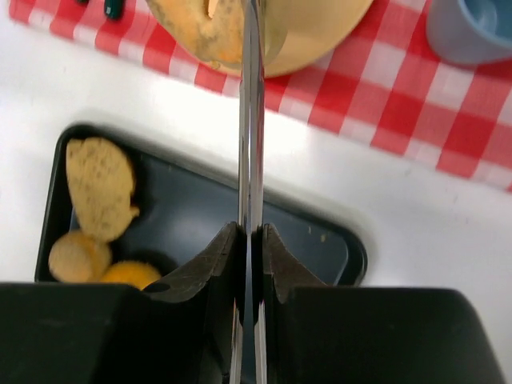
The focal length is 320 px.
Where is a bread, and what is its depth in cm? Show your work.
Pixel: (98, 168)
Edge pixels: (95, 137), (109, 240)
Size in the image = √((109 - 95)² + (240 - 137)²) = 104 px
True size ≈ 11.0 cm
Depth = focal length × true size / size in the image = 320 × 11.0 / 104 = 33.8 cm
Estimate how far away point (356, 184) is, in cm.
29.3
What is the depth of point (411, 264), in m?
0.295
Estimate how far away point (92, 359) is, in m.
0.030
